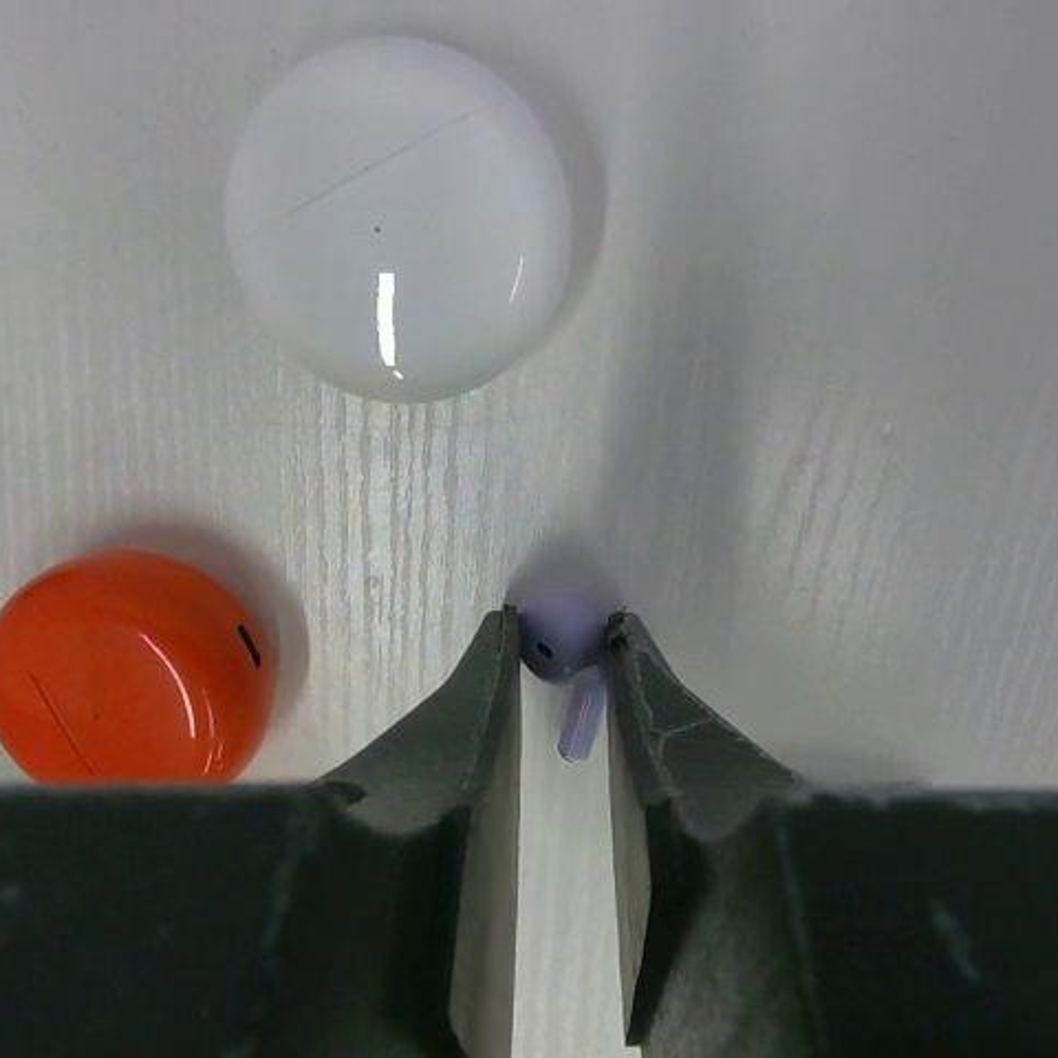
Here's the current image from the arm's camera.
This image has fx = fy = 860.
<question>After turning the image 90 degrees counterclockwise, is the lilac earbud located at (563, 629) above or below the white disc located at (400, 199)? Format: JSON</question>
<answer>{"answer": "above"}</answer>
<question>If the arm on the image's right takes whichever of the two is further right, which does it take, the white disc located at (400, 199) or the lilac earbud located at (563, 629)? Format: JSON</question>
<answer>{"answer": "the lilac earbud"}</answer>
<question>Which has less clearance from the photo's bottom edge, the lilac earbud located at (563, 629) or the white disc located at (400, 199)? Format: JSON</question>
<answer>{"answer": "the lilac earbud"}</answer>
